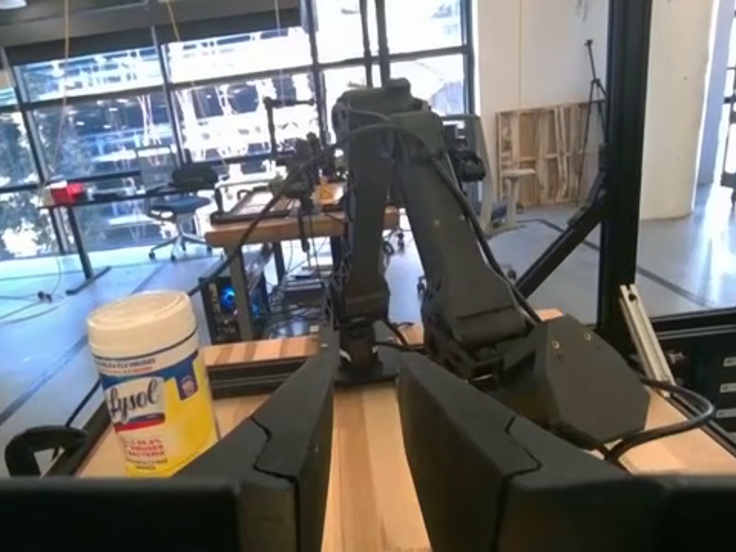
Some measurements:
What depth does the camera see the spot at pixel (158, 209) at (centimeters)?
around 438.7 centimeters
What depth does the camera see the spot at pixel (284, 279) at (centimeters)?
around 314.1 centimeters
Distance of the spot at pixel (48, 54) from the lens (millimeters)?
around 4196 millimeters
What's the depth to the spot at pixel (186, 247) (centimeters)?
around 463.3 centimeters
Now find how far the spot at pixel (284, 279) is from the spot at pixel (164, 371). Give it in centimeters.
around 269.8 centimeters
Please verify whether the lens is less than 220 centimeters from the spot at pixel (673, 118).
no
